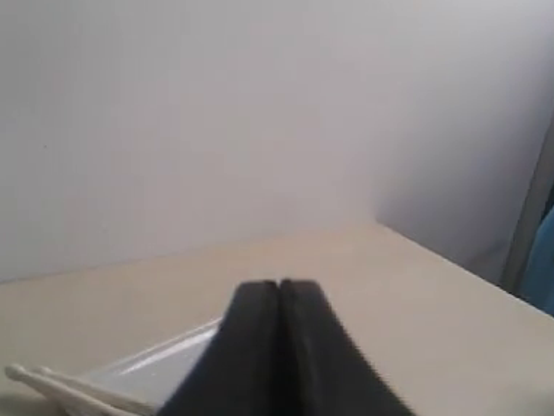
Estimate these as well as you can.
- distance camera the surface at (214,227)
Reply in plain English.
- The distance between the lens and the surface at (214,227) is 101.6 cm.
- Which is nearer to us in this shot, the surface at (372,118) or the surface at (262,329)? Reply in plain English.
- The nearer to the camera, of the surface at (372,118) and the surface at (262,329), is the surface at (262,329).
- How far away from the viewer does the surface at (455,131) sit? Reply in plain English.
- The depth at the surface at (455,131) is 134.7 cm.
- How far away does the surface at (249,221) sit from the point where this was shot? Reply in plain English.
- The range from the camera to the surface at (249,221) is 106.3 cm.
